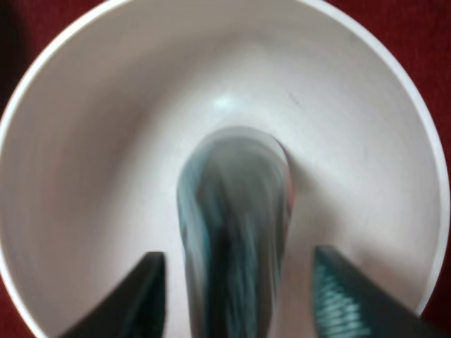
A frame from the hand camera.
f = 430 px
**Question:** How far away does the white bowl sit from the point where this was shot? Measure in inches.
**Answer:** 7.1 inches

